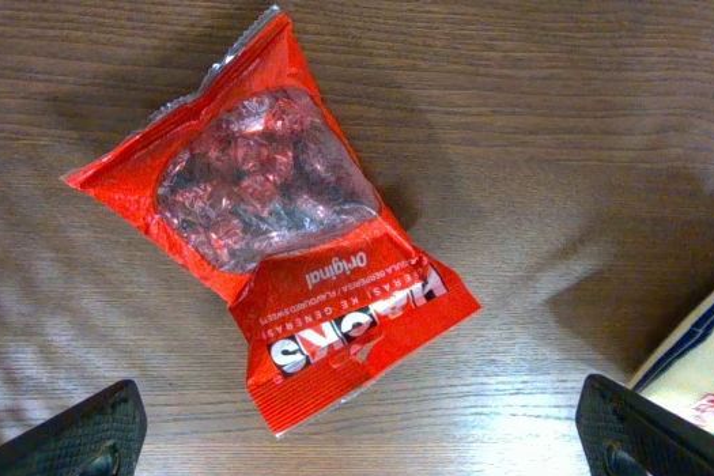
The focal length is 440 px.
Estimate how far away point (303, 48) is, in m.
0.198
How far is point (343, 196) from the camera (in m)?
0.183
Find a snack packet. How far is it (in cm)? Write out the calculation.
Position in the image: (237, 182)
Opposite edges: (178, 100), (394, 362)
Apparent span = √((394 − 178)² + (362 − 100)²) = 340 px
Physical span ≈ 14.4 cm
Distance from the camera = focal length × physical span / apparent span = 440 × 14.4 / 340 = 18.6 cm
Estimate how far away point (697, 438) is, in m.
0.066
